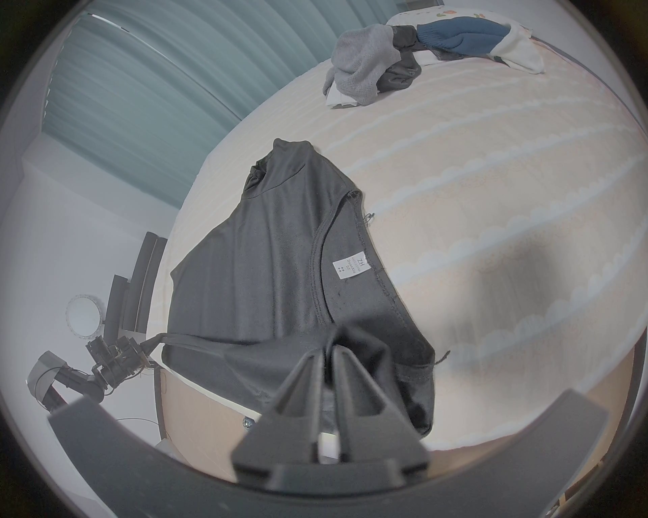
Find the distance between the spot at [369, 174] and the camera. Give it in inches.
Maybe 7.8 inches.

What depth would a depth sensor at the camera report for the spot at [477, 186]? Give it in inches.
4.9 inches.

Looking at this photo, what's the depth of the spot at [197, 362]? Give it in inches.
Its depth is about 9.5 inches.

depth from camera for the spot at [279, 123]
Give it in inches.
It's roughly 18.1 inches from the lens.

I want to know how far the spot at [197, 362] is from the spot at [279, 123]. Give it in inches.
It comes to 25.9 inches.

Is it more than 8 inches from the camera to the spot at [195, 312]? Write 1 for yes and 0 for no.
1

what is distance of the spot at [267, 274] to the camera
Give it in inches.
It's roughly 8.6 inches from the lens.

